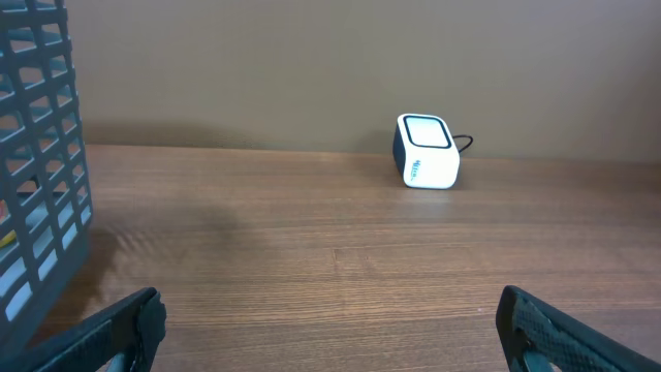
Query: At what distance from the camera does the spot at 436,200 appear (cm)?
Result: About 51.5cm from the camera.
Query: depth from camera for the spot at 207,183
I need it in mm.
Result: Roughly 495mm.
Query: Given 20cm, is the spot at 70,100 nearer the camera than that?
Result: no
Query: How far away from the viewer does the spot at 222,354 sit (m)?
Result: Depth: 0.266m.
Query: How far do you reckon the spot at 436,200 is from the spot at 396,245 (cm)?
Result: Around 14.4cm, point to point.
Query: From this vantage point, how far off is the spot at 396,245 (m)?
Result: I'd estimate 0.409m.
